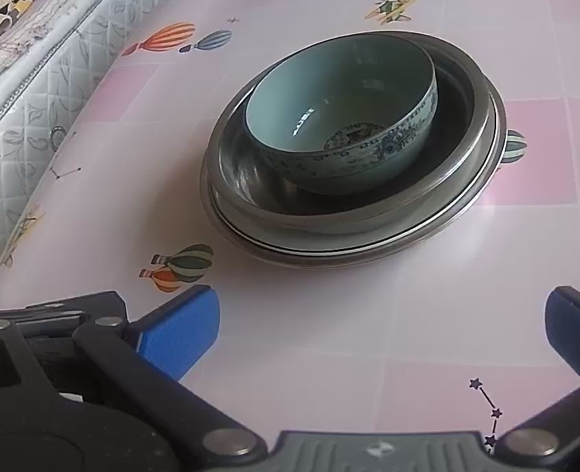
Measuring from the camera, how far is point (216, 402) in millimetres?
275

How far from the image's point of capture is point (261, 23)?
531 mm

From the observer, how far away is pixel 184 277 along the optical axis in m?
0.338

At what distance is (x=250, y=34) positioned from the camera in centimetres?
52.2

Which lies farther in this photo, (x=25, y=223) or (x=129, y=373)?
(x=25, y=223)

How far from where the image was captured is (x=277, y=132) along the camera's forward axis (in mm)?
317

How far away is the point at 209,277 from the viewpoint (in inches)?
13.03

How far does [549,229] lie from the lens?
264 millimetres

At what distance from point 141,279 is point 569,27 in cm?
39.8

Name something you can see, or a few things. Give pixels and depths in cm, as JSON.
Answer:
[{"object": "teal bowl", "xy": [341, 111], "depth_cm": 33.2}]

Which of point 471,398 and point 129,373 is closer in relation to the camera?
point 129,373

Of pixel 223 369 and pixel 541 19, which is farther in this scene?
pixel 541 19

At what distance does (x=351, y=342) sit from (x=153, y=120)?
308 mm

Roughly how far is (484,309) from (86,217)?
0.321 meters

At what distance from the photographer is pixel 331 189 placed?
0.914 ft

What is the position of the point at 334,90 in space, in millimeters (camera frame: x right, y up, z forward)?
(28, 97, 334)

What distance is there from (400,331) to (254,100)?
164 mm

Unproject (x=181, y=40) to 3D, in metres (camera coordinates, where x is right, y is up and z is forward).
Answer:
(-0.133, 0.223, 0.565)
